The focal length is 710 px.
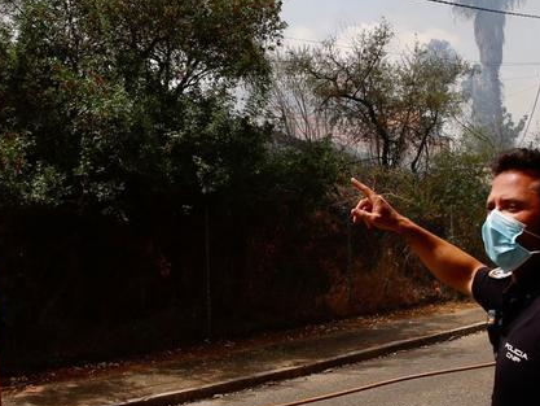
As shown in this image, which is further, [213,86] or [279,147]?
[279,147]

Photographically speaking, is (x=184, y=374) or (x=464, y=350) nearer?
(x=184, y=374)

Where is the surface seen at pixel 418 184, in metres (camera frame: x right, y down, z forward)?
(3.96, -0.53, 19.55)

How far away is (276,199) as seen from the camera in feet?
45.1

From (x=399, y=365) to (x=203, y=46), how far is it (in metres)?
5.79

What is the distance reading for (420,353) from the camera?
38.1ft

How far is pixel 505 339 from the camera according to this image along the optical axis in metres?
2.15

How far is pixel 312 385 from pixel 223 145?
393 centimetres

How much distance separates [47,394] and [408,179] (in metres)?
13.1

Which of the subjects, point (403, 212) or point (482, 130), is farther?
point (482, 130)

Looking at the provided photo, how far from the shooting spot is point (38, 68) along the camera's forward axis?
9951 mm

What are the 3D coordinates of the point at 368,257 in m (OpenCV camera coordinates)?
(2.22, 1.23, 16.74)

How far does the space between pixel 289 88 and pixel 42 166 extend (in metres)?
14.1

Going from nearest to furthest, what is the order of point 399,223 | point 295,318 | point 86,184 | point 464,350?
1. point 399,223
2. point 86,184
3. point 464,350
4. point 295,318

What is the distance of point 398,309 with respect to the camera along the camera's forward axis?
16.9 m

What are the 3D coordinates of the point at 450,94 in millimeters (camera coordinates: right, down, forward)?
(5173, -3203, 21045)

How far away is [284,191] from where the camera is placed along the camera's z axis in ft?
45.0

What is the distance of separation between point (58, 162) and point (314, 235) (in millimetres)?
6929

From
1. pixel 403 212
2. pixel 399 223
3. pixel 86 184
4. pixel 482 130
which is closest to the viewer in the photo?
pixel 399 223

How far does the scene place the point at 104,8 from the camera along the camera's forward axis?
35.1 feet

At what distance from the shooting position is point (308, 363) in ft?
33.9

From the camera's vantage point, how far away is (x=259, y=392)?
29.5 ft

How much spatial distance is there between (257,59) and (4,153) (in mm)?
4754
